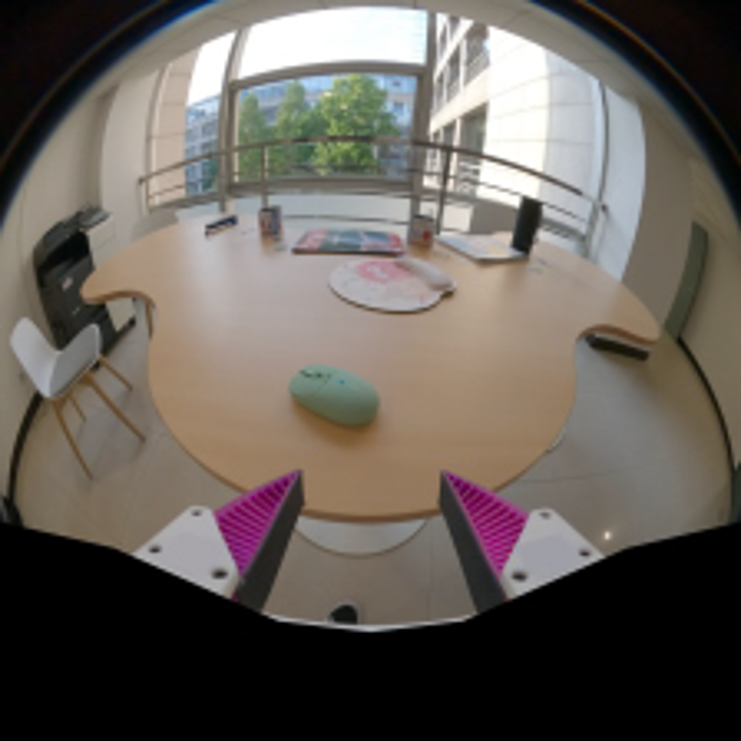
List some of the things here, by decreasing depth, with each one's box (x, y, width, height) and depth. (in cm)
1. white chair: [132, 208, 47, 129]; 124.6 cm
2. white notebook: [437, 232, 92, 29]; 77.8 cm
3. black rectangular speaker: [513, 195, 30, 60]; 76.8 cm
4. pen holder cup: [258, 205, 23, 30]; 72.8 cm
5. colorful rectangular book: [291, 228, 113, 27]; 72.3 cm
6. pen holder cup: [407, 215, 26, 33]; 69.7 cm
7. white computer mouse: [394, 255, 63, 39]; 56.1 cm
8. round pink mouse pad: [331, 258, 112, 53]; 53.7 cm
9. green computer mouse: [291, 364, 89, 63]; 29.2 cm

